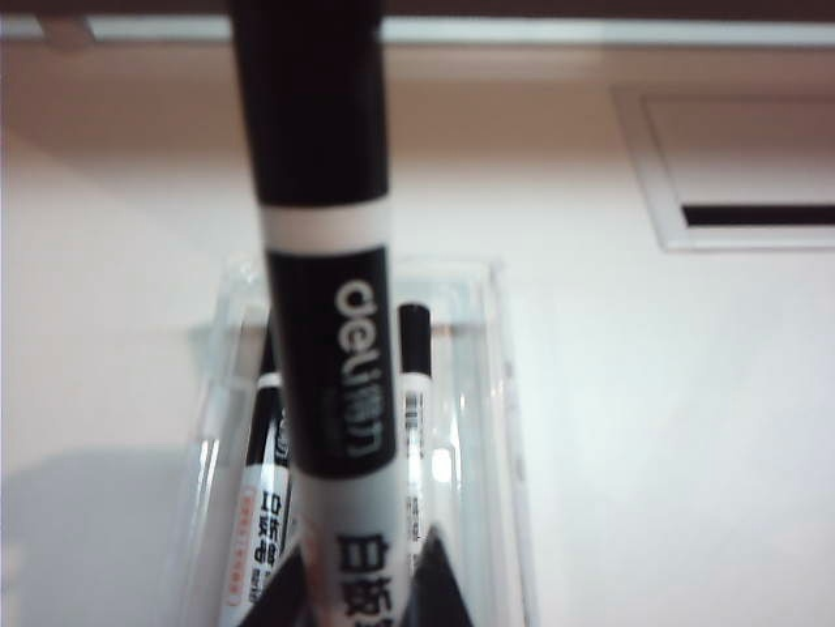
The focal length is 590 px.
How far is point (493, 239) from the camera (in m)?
0.265
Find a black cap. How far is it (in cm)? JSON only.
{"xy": [308, 52], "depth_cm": 5.4}
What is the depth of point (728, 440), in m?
0.217
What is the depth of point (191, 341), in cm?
23.2
